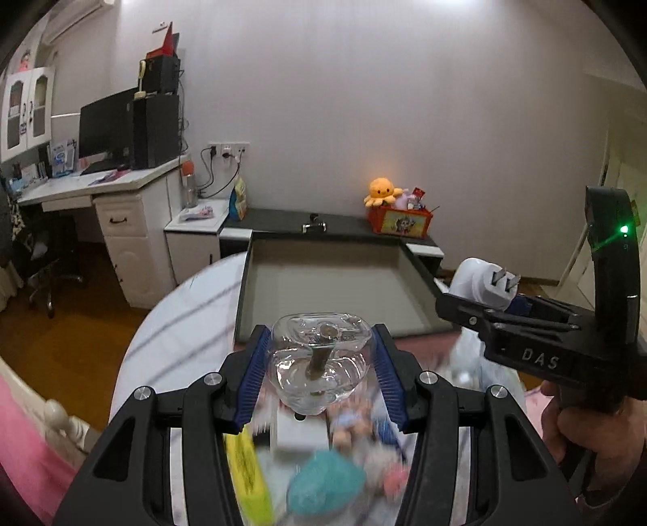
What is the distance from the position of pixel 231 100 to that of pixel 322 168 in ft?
2.162

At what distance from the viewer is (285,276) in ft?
1.354

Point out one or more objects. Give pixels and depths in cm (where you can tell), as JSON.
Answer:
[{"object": "empty dark-rimmed grey tray", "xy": [324, 283], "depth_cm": 41.0}, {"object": "adapter", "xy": [479, 283], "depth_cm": 14.3}, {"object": "yellow pack", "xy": [247, 469], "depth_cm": 15.2}, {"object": "clear glass jar", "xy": [322, 360]}]

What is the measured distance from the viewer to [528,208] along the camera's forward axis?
150.4 cm

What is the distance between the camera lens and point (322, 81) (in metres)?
1.068

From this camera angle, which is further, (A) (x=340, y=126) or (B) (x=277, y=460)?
(A) (x=340, y=126)

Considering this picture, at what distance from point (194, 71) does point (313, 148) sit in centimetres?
86.3

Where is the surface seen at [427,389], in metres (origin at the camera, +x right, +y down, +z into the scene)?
(0.035, 0.039, 0.067)

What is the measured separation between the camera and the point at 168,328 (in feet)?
0.933

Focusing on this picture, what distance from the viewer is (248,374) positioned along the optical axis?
0.080 metres

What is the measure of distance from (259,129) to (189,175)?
0.464 metres

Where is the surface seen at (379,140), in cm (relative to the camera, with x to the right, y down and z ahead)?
(35.6, -72.1, 126.6)

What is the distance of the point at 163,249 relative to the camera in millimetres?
1097

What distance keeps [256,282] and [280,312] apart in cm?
7.6

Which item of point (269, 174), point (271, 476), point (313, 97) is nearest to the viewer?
point (271, 476)

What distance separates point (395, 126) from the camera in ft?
4.003

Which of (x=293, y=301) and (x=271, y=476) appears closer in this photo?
(x=271, y=476)

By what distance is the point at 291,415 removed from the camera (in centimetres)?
19.7
